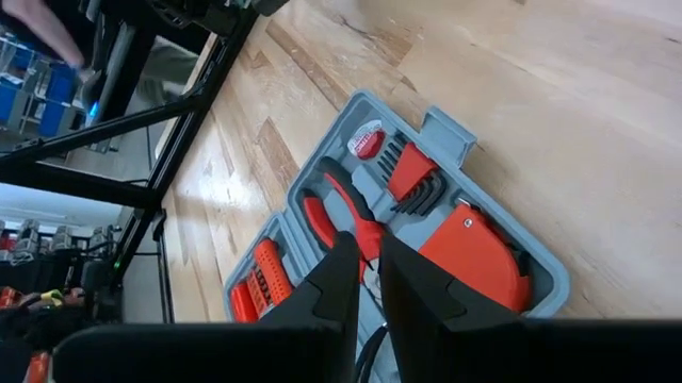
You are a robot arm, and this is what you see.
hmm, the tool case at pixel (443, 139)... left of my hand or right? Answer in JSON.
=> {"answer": "right"}
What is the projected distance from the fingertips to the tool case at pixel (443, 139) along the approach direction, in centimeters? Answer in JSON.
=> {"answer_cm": 11.2}
